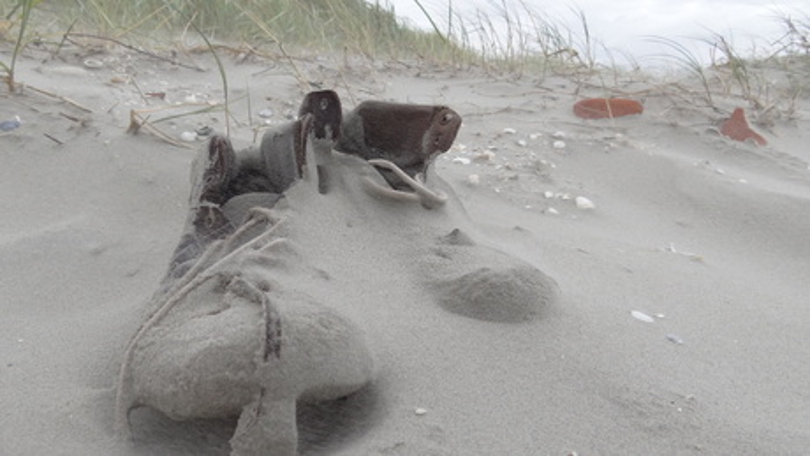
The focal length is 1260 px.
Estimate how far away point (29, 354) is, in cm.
85.8
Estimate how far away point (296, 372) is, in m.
0.75
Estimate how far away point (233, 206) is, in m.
0.94
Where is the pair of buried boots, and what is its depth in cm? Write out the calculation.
Position in the image: (286, 161)
Endpoints: (191, 203), (455, 111)
Apparent size = √((455 - 191)² + (203 - 111)²) = 280 px
True size ≈ 22.0 cm
Depth = focal length × true size / apparent size = 1260 × 22.0 / 280 = 99.0 cm
